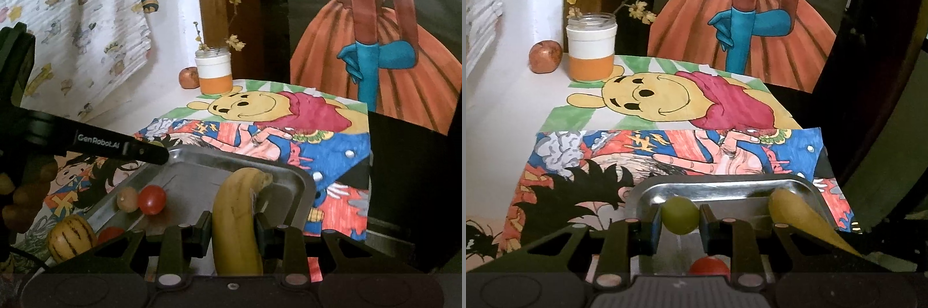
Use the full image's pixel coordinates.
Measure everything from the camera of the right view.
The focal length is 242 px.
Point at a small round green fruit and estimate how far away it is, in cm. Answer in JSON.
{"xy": [680, 215], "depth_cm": 13.4}
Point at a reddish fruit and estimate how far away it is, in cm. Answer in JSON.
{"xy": [545, 57], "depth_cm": 35.8}
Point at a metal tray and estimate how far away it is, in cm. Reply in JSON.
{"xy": [720, 187], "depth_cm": 23.5}
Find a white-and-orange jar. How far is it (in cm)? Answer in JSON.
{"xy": [591, 52], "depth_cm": 34.2}
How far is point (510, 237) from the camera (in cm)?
15.9
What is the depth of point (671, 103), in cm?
36.3
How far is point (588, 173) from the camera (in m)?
0.23
